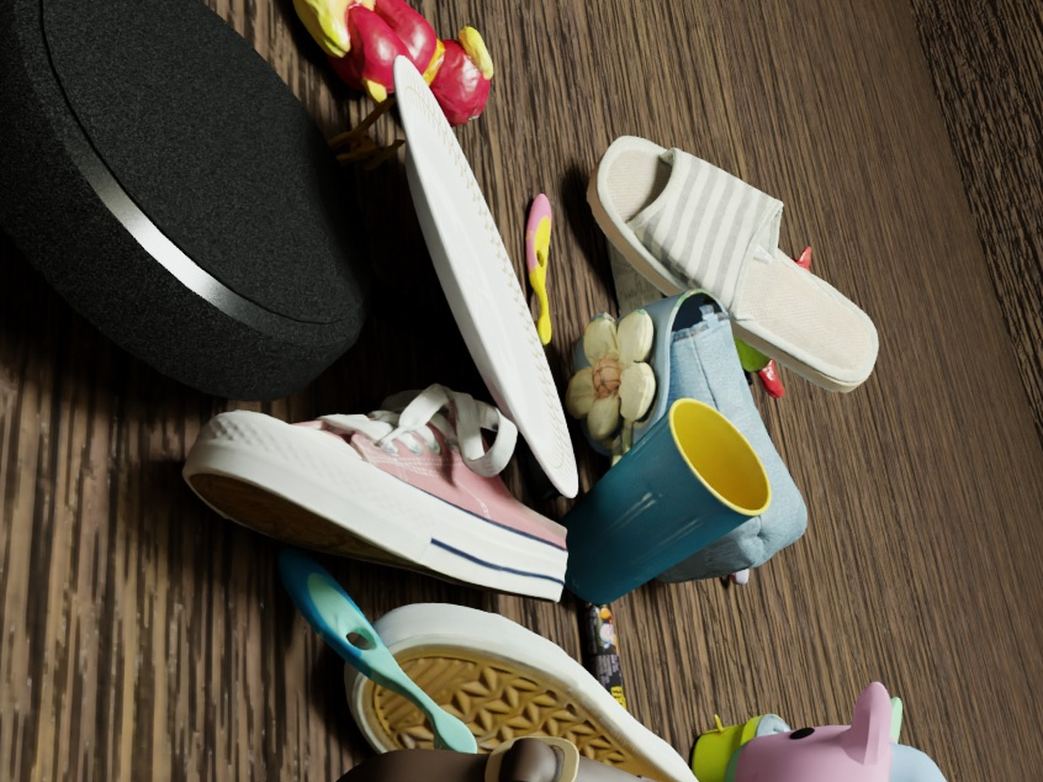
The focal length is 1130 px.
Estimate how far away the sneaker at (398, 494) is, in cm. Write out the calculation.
Edge pixels: (190, 447), (566, 532)
Actual span parallel to the image plane ~ 17.7 cm
Span in pixels = sqrt((566 - 190)**2 + (532 - 447)**2) = 385 px
Depth = focal length * actual span / span in pixels = 1130 * 17.7 / 385 = 52.0 cm
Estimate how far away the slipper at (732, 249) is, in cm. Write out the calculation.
Edge pixels: (594, 174), (879, 346)
Actual span parallel to the image plane ~ 25.4 cm
Span in pixels = sqrt((879 - 594)**2 + (346 - 174)**2) = 333 px
Depth = focal length * actual span / span in pixels = 1130 * 25.4 / 333 = 86.2 cm
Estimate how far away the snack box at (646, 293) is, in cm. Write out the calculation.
Edge pixels: (608, 254), (764, 368)
Actual span parallel to the image plane ~ 15.7 cm
Span in pixels = sqrt((764 - 608)**2 + (368 - 254)**2) = 193 px
Depth = focal length * actual span / span in pixels = 1130 * 15.7 / 193 = 91.9 cm
